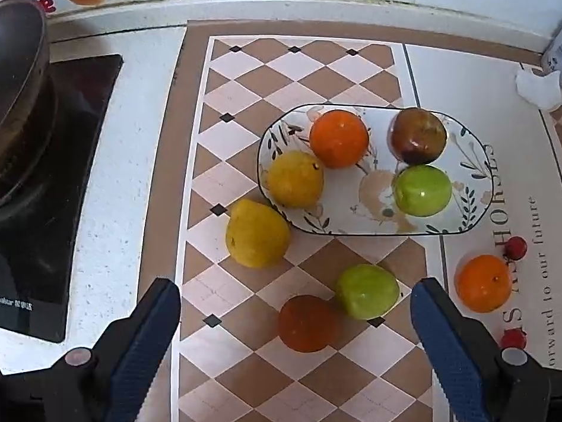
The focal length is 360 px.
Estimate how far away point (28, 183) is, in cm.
37.2
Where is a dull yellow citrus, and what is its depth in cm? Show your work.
Position in the image: (294, 179)
Edge pixels: (264, 179), (324, 179)
Span in the image = 324 − 264 = 60 px
Real span ≈ 5.8 cm
Distance from the camera = focal length × real span ÷ span in the image = 360 × 5.8 ÷ 60 = 34.8 cm
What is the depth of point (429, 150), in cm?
37.1
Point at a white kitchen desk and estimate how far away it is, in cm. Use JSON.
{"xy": [125, 190], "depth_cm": 39.6}
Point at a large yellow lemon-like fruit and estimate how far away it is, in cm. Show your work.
Position in the image: (257, 235)
Edge pixels: (225, 227), (289, 244)
Span in the image = √((289 − 225)² + (244 − 227)²) = 66 px
Real span ≈ 6.1 cm
Distance from the camera = focal length × real span ÷ span in the image = 360 × 6.1 ÷ 66 = 33.3 cm
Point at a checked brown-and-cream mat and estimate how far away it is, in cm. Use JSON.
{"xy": [291, 374], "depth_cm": 32.5}
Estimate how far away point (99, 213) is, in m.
0.383
